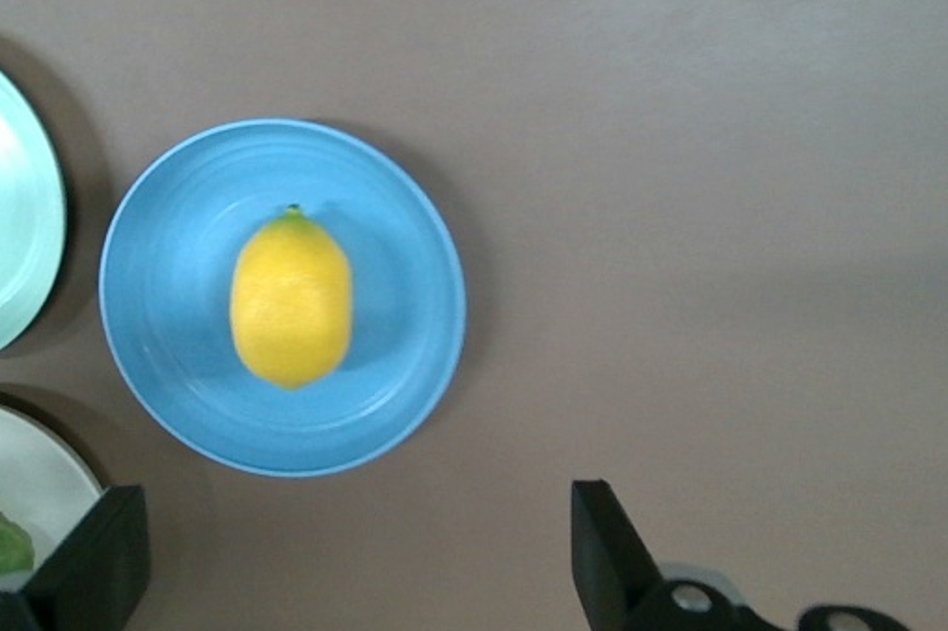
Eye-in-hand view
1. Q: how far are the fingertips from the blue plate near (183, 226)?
260 mm.
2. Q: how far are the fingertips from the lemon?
184 mm.
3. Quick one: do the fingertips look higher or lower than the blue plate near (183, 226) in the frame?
Lower.
